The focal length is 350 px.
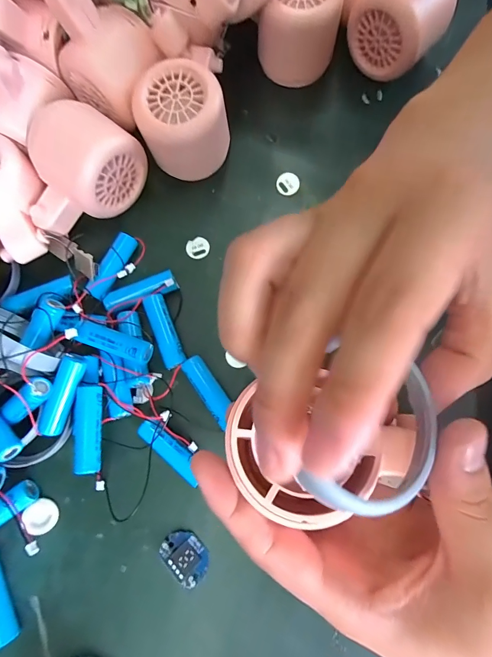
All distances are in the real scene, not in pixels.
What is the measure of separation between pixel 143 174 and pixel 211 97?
0.068 m

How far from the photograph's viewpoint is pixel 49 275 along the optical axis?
257mm

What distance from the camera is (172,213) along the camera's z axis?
25.8 cm

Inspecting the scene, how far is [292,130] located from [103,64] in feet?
0.445

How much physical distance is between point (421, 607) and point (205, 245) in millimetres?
223

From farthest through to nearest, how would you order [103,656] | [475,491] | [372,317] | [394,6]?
[394,6], [103,656], [475,491], [372,317]

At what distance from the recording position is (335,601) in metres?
0.123

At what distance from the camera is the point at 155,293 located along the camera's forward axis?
23.2 centimetres

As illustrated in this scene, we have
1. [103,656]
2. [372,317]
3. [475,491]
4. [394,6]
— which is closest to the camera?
[372,317]

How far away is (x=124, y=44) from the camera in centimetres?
22.7

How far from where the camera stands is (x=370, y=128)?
26.8cm

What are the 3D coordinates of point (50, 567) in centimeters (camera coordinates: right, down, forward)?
(-11.5, 14.1, 20.8)

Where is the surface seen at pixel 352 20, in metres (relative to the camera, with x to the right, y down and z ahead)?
(0.076, -0.221, 0.252)

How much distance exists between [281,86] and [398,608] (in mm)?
332

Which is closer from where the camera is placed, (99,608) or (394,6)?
(99,608)

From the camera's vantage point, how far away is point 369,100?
275 millimetres

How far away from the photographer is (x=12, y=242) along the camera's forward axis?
0.733ft

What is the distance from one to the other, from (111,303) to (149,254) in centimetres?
4.6

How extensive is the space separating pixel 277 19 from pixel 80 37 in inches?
5.07

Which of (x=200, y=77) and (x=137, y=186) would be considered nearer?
(x=200, y=77)

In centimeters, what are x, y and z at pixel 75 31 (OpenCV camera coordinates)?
(-10.4, -18.2, 21.6)

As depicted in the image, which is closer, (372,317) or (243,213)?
(372,317)

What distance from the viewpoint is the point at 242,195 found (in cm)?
26.3
